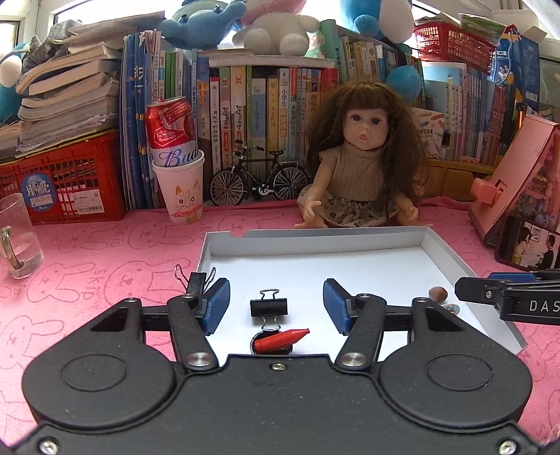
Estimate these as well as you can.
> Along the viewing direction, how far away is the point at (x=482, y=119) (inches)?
18.3 inches
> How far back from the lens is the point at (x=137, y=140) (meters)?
0.361 meters
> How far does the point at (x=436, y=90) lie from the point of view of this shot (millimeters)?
427 millimeters
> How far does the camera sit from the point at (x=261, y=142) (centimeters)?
43.9 centimeters
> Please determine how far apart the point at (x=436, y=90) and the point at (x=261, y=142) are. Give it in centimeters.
38.8 centimeters
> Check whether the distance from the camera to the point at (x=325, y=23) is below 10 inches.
nope
